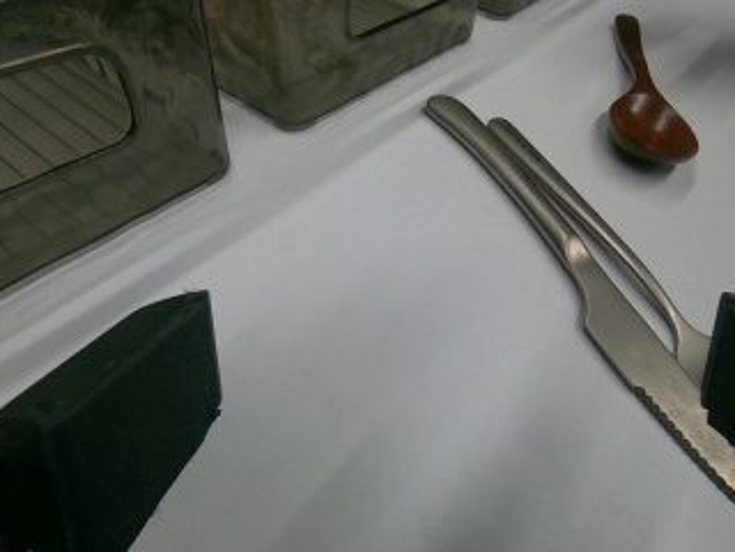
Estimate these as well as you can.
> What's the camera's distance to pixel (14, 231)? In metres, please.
Approx. 0.156 metres.
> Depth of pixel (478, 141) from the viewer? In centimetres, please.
Approx. 22.2 centimetres.
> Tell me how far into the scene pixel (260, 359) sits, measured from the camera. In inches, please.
Approx. 6.0 inches.
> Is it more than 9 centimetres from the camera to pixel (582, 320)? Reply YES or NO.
YES.
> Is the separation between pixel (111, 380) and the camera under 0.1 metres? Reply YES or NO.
YES.
